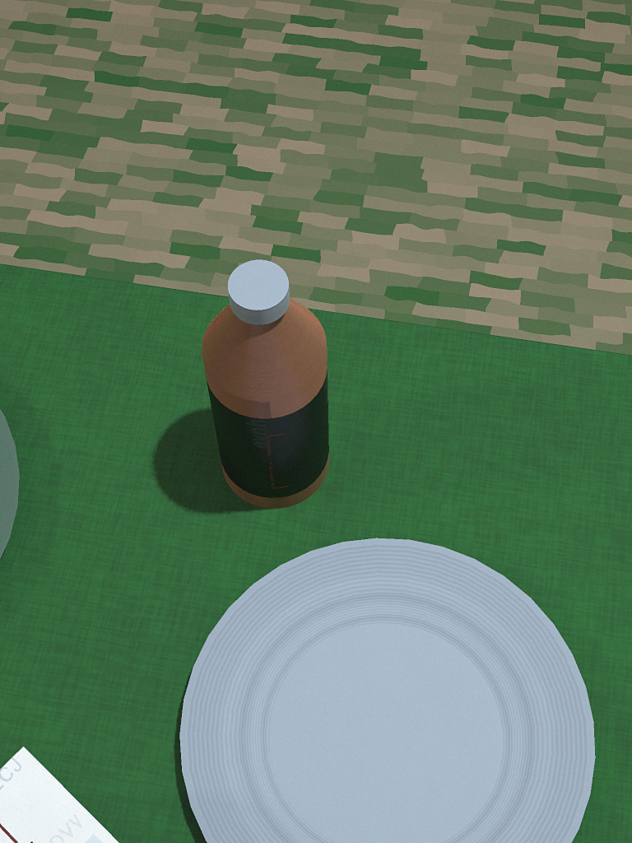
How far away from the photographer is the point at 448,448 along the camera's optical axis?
0.795m

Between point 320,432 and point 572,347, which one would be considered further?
point 572,347

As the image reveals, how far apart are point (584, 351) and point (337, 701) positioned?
280 mm

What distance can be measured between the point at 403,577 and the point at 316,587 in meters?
0.051

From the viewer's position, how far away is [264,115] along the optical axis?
215.2 centimetres

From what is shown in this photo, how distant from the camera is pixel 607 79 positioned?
2178mm

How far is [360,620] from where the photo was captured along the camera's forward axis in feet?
2.417

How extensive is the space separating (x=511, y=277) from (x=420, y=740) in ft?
4.469

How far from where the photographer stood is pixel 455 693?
0.716 metres

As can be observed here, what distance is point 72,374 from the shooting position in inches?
32.50

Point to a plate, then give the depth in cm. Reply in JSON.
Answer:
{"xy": [386, 706], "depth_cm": 71.3}

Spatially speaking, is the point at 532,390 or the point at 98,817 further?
the point at 532,390

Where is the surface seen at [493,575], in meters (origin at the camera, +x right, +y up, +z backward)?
(0.102, -0.088, -0.737)

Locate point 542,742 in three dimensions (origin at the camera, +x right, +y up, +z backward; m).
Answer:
(0.122, -0.174, -0.695)

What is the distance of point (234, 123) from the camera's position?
214.5 cm

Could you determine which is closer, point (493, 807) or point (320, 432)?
point (493, 807)

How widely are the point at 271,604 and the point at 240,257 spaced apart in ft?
4.368

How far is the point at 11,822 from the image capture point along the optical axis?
0.597 m
